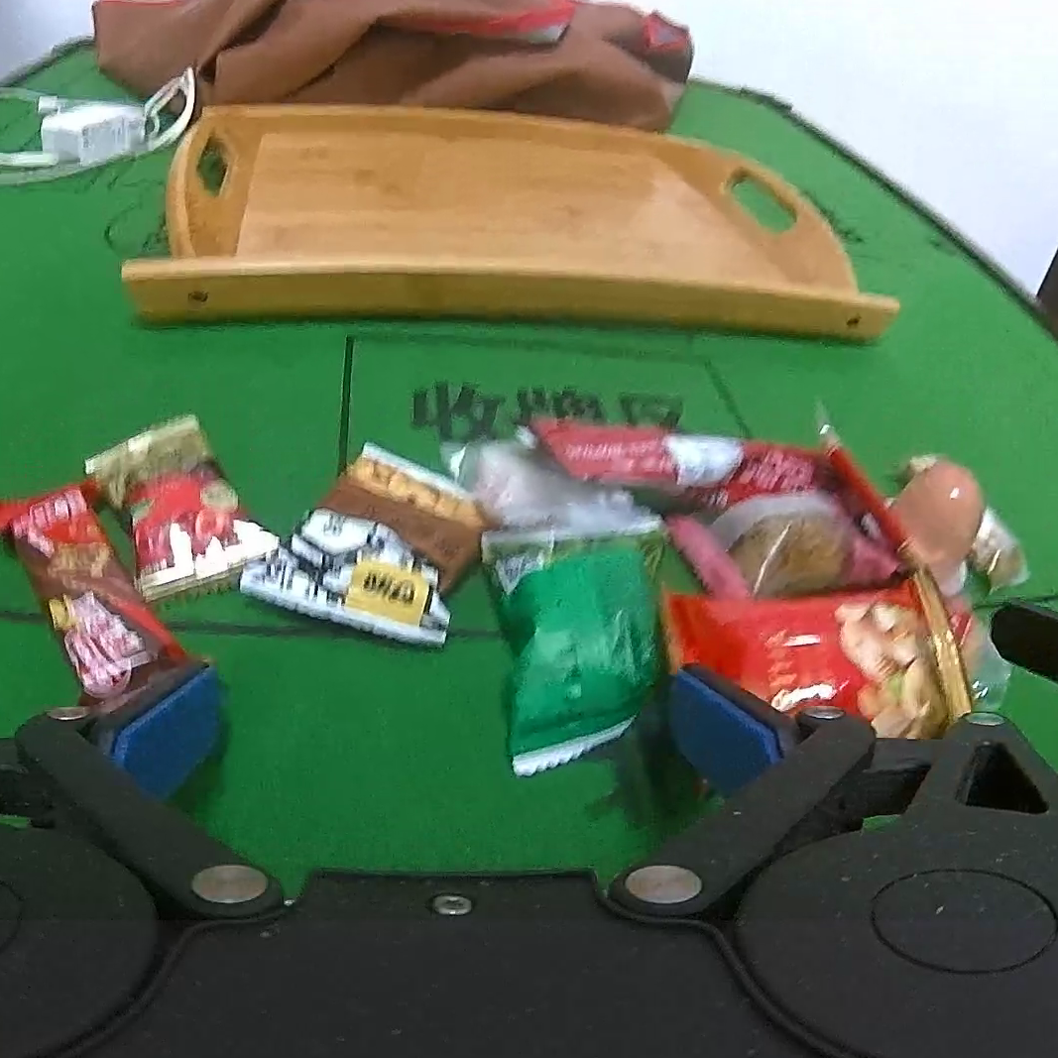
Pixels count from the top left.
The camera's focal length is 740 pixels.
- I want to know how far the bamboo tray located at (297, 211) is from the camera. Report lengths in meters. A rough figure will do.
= 0.36
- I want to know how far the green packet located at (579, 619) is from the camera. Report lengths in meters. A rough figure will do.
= 0.17
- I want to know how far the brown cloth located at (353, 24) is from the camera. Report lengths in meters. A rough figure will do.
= 0.41
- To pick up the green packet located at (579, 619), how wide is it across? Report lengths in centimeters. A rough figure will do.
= 4
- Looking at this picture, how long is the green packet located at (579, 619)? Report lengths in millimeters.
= 52
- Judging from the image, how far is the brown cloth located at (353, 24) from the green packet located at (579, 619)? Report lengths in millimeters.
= 423
